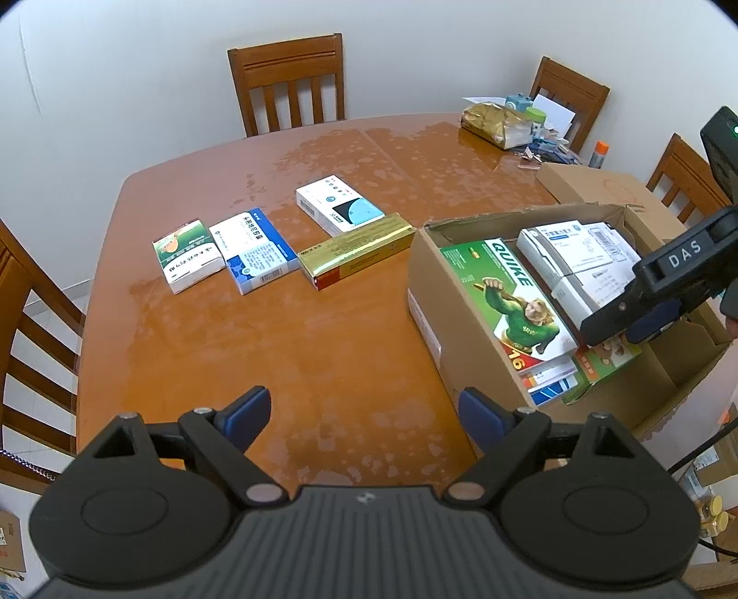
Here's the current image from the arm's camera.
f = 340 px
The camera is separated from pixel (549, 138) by 60 centimeters.
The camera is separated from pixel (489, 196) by 46 centimeters.
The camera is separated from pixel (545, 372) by 23 centimeters.
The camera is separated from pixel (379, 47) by 89 centimeters.
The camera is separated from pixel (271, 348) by 30 centimeters.
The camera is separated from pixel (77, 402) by 25 centimeters.
